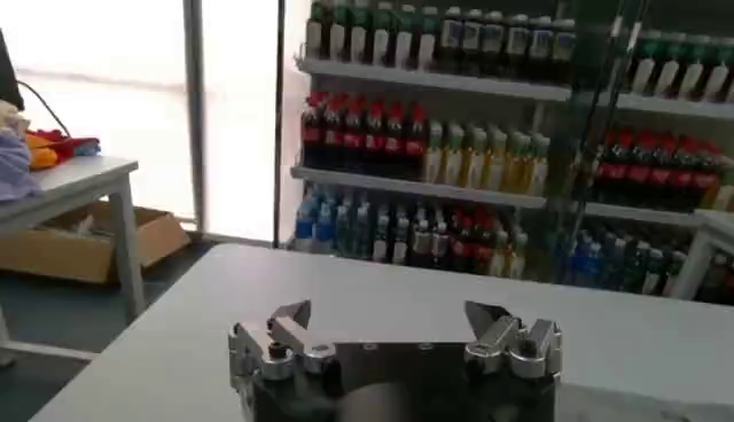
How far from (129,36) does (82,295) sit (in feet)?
4.154

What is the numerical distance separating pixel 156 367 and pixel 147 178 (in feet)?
6.845

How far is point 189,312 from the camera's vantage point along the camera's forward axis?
43.6cm

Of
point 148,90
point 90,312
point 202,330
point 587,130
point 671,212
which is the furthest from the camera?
point 148,90

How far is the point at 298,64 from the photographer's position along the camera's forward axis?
1245 millimetres

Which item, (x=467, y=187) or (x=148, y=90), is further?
(x=148, y=90)

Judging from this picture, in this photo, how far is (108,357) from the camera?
1.178 feet

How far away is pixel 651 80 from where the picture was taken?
1.203 m

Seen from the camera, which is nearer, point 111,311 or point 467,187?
point 467,187

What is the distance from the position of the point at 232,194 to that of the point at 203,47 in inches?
29.63

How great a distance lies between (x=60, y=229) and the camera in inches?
79.37

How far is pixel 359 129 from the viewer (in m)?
1.290

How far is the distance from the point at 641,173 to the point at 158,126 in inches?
86.53

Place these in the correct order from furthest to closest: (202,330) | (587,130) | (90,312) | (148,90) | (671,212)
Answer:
(148,90)
(90,312)
(671,212)
(587,130)
(202,330)

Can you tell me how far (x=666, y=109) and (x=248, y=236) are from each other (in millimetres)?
1973

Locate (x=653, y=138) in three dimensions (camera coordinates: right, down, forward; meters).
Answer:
(0.994, -0.270, 1.309)

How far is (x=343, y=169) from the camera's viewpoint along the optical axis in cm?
132.8

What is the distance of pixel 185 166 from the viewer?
207.3cm

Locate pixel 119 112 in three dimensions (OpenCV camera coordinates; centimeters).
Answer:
(-132.4, -54.8, 200.2)

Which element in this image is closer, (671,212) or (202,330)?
(202,330)

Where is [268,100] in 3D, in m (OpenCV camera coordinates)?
(-0.500, -0.581, 1.904)

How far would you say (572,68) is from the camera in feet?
3.967

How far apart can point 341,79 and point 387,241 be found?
2.275 ft
